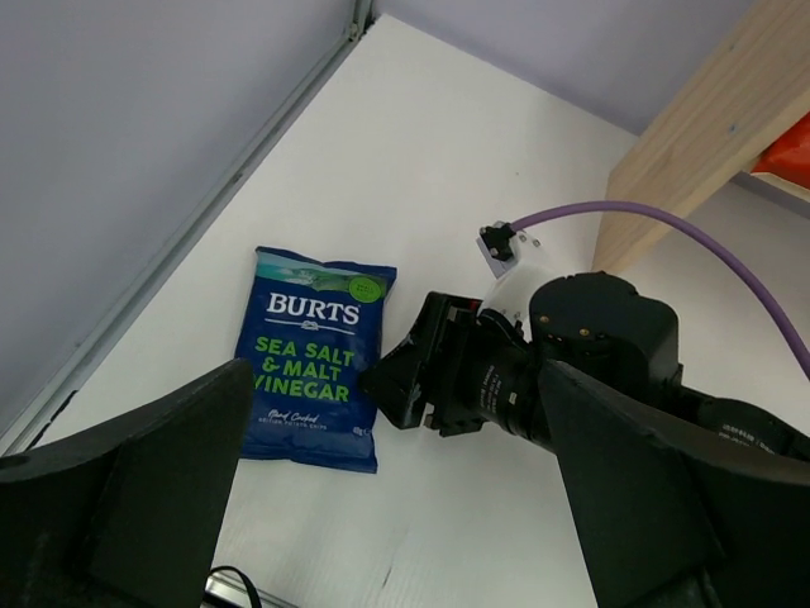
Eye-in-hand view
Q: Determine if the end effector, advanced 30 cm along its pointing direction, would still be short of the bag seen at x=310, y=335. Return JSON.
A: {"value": false}
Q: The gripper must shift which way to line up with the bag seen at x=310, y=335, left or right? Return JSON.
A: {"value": "left"}
